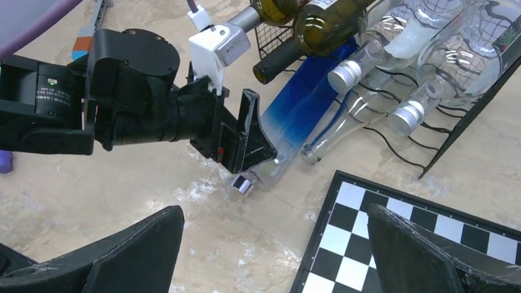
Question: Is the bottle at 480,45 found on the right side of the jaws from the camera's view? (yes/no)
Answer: yes

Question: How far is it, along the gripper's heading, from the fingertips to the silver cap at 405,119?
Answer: 20.8 cm.

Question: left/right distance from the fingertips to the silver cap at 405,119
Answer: Roughly 14.7 cm to the right for the silver cap at 405,119.

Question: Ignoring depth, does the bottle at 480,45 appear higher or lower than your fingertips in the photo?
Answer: In the photo, the bottle at 480,45 appears higher than the fingertips.

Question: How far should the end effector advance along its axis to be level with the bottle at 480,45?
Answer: Close to 28.1 cm.

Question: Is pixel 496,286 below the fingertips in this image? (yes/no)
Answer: Yes.

